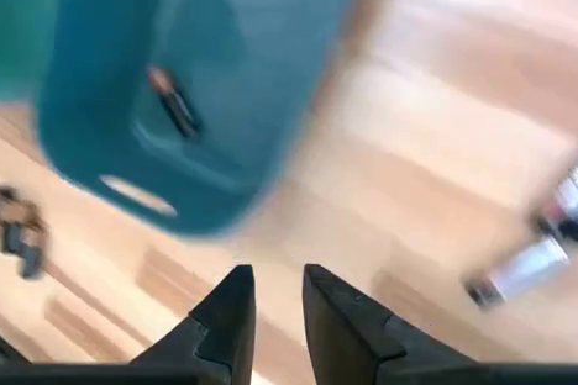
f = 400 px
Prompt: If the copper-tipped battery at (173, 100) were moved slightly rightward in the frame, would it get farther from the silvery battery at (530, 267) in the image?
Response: no

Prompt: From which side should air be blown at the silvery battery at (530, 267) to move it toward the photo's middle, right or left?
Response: right

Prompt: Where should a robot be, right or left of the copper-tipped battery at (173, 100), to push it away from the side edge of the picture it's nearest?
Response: left

